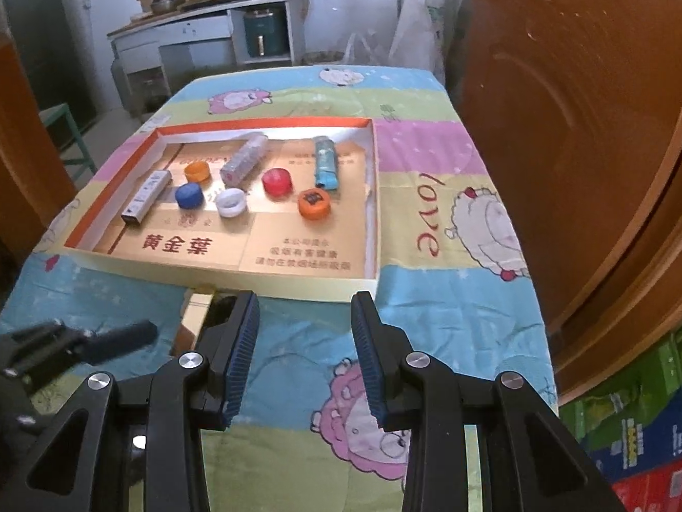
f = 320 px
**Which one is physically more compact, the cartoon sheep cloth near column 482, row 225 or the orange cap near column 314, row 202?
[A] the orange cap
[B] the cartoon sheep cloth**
A

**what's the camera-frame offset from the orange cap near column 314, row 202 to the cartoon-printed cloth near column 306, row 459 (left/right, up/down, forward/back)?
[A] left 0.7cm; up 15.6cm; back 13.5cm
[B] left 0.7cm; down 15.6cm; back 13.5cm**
B

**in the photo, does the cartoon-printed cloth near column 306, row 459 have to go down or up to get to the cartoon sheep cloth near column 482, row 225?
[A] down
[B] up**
B

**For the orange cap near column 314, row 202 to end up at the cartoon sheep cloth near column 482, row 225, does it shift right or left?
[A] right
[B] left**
A

